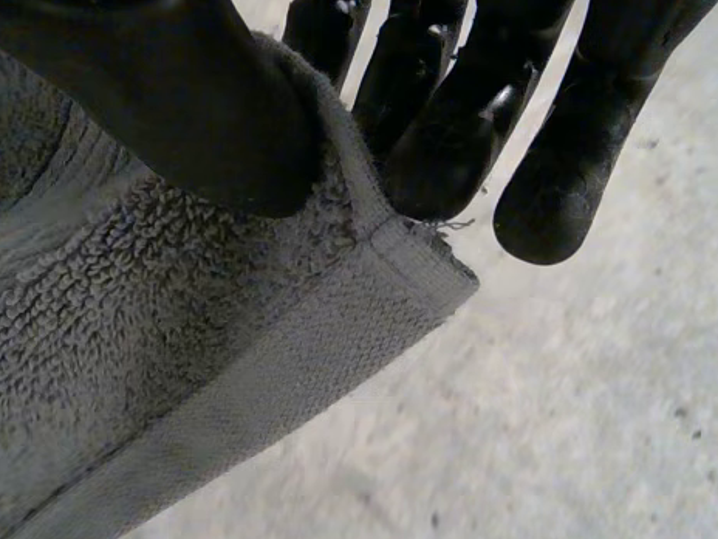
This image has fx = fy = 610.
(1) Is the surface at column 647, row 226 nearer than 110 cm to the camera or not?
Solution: Yes
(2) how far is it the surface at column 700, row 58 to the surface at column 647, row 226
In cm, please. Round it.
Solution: Somewhere around 28 cm.
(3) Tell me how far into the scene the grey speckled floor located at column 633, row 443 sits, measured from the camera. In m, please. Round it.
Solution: 0.57 m.
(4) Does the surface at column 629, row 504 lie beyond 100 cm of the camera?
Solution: No
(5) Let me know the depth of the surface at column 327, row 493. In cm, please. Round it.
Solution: 53 cm.
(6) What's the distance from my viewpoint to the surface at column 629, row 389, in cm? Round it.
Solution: Approximately 59 cm.
